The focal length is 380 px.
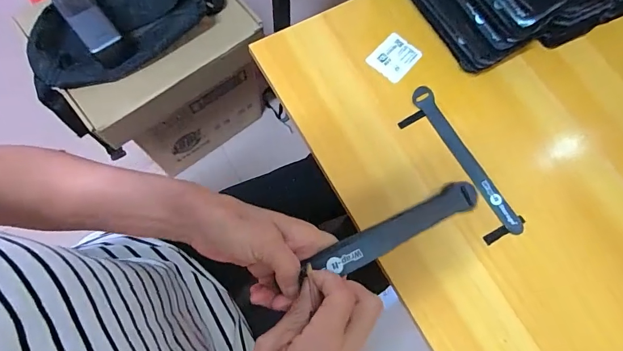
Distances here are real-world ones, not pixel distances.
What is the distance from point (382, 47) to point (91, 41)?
17.70 inches

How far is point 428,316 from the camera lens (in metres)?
0.401

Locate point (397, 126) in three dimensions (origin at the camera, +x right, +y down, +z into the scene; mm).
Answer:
(103, -59, 457)

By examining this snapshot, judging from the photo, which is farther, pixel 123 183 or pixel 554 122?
pixel 554 122

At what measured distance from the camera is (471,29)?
0.448 metres

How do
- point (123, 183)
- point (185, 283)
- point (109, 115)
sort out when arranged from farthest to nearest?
point (109, 115), point (185, 283), point (123, 183)

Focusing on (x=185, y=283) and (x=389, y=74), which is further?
(x=389, y=74)

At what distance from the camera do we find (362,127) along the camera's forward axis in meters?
0.460

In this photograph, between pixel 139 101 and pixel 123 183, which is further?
pixel 139 101

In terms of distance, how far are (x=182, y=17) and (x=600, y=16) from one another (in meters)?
0.604

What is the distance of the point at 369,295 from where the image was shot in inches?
10.44

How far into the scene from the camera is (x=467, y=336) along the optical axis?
395mm

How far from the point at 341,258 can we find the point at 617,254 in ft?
1.225

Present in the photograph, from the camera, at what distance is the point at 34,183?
0.949 ft

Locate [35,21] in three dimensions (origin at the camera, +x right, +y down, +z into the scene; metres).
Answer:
(-0.442, -0.246, 0.611)

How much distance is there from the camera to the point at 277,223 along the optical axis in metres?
0.276

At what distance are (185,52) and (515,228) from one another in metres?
0.548

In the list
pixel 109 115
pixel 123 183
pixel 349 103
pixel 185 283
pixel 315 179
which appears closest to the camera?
pixel 123 183

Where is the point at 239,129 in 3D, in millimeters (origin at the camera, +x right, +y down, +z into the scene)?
(-185, -118, 982)

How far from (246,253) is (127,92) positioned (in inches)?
18.11

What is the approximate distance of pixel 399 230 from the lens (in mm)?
321

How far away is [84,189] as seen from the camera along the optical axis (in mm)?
294

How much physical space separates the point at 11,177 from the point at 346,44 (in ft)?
1.223
